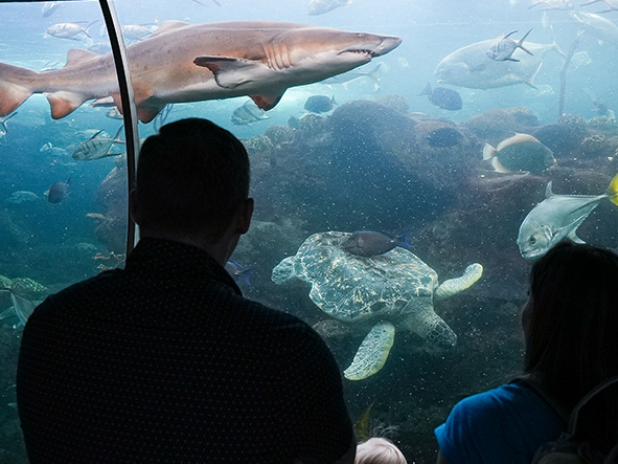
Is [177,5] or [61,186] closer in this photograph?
[61,186]

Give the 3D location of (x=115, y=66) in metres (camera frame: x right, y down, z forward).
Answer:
(-0.74, -0.64, 2.68)

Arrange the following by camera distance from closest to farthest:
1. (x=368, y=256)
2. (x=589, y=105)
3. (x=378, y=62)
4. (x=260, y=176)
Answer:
(x=368, y=256) → (x=260, y=176) → (x=378, y=62) → (x=589, y=105)

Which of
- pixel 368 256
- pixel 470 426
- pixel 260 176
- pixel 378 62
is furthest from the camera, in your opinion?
pixel 378 62

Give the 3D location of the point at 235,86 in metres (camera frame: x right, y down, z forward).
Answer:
(-0.30, -0.61, 2.84)

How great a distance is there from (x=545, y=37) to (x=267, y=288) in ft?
35.2

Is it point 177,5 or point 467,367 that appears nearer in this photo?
point 467,367

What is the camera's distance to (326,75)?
289cm

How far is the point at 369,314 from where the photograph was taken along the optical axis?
661 cm

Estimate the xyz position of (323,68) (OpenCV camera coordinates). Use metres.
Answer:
(0.07, -0.69, 2.85)

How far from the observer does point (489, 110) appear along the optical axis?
12.5 meters

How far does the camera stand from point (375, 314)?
6.66 m

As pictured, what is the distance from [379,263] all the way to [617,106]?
14899mm

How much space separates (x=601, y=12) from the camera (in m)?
13.5

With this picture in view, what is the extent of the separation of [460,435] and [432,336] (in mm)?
5705

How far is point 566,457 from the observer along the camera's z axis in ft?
3.01

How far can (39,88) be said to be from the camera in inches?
122

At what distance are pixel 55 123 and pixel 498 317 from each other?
16157 mm

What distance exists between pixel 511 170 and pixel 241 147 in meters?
6.42

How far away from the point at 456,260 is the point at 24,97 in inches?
191

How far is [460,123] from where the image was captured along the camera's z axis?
414 inches

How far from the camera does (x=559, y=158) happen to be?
8.61m

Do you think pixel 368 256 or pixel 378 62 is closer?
pixel 368 256
